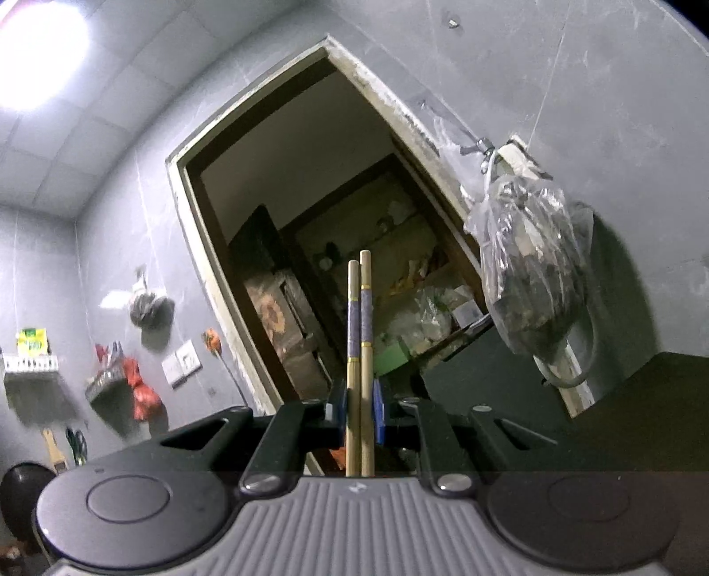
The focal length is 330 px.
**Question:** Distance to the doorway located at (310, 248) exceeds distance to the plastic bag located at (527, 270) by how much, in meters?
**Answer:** Depth difference is 1.781 m.

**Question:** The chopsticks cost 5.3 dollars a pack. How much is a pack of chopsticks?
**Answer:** 5.3 dollars

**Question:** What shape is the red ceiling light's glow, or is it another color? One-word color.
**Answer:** White

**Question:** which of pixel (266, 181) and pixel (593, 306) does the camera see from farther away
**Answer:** I'd go with pixel (266, 181).

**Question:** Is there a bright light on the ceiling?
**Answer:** Yes, at the upper left.

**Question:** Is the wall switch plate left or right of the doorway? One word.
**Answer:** Left

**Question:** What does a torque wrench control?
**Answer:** How tightly a bolt is turned

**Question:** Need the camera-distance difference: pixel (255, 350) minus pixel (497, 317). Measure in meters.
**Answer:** It's 0.475 m deeper.

